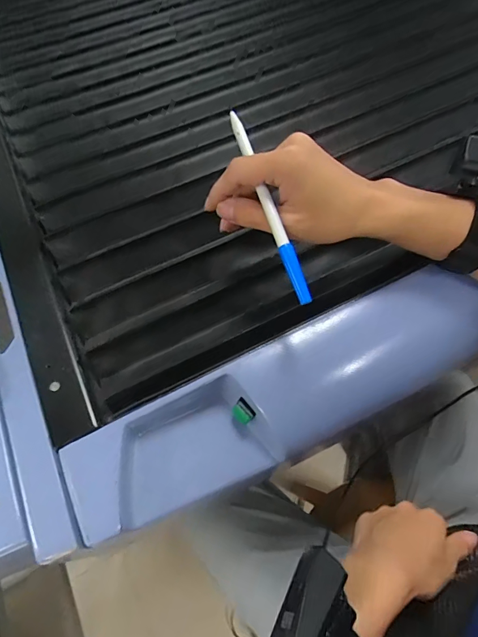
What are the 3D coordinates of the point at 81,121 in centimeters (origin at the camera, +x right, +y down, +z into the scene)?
(-19.6, -24.6, 48.8)

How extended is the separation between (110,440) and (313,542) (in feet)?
1.024

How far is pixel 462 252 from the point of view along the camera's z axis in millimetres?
321

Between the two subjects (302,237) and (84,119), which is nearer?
(302,237)

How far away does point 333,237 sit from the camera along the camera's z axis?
1.037 feet

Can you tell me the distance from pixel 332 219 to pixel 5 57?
0.542 m

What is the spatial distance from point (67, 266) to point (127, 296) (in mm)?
74

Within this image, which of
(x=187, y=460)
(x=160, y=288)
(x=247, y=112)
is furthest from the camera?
(x=247, y=112)

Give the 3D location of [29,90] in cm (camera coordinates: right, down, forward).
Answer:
(-27.0, -29.3, 50.3)

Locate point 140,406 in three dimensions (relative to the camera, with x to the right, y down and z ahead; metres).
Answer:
(-0.080, 0.071, 0.317)

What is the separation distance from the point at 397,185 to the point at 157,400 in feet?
0.875

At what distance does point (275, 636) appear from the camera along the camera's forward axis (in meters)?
0.264

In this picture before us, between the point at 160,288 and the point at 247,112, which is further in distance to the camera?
the point at 247,112

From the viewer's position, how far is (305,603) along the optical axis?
0.270 metres

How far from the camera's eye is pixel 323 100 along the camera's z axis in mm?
479

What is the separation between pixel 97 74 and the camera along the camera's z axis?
0.510 m

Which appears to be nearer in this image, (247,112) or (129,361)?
(129,361)

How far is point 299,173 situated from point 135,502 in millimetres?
281

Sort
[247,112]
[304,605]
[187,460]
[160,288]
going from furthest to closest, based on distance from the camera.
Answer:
[247,112] → [160,288] → [187,460] → [304,605]

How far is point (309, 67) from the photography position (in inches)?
20.21

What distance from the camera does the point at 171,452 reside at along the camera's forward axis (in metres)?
0.327

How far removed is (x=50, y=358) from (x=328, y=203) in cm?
26.4

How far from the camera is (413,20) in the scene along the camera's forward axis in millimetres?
522
